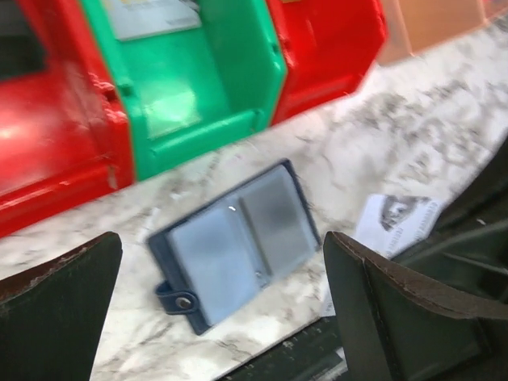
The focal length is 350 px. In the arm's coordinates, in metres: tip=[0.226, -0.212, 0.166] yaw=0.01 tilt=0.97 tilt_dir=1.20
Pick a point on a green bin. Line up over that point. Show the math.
Green bin: pixel (200, 74)
Spot straight below the gripper: (138, 218)
Offset right in the picture ≈ 0.050 m
Offset up in the picture ≈ 0.123 m
Picture right, in the arm's axes = (cos(yaw), sin(yaw)) = (cos(0.01), sin(0.01)) = (1.000, 0.010)
Picture up, in the arm's axes = (-sin(yaw), cos(yaw)) = (-0.010, 1.000)
Move = offset right × picture right + offset up × picture up = 0.050 × (1.000, 0.010) + 0.123 × (-0.010, 1.000) = (0.049, 0.123) m
New position = tip + move = (0.226, -0.212) + (0.049, 0.123) = (0.275, -0.089) m
Length of the move = √(0.049² + 0.123²) = 0.132 m
Already lined up (within 0.02 m)? 0.132 ≥ 0.02, so no
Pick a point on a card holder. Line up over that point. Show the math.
Card holder: pixel (241, 243)
Spot straight below the gripper: (138, 218)
Offset right in the picture ≈ 0.090 m
Offset up in the picture ≈ -0.025 m
Picture right, in the arm's axes = (cos(yaw), sin(yaw)) = (cos(0.01), sin(0.01)) = (1.000, 0.010)
Picture up, in the arm's axes = (-sin(yaw), cos(yaw)) = (-0.010, 1.000)
Move = offset right × picture right + offset up × picture up = 0.090 × (1.000, 0.010) + (-0.025) × (-0.010, 1.000) = (0.090, -0.024) m
New position = tip + move = (0.226, -0.212) + (0.090, -0.024) = (0.316, -0.236) m
Length of the move = √(0.090² + (-0.024)²) = 0.093 m
Already lined up (within 0.02 m)? 0.093 ≥ 0.02, so no
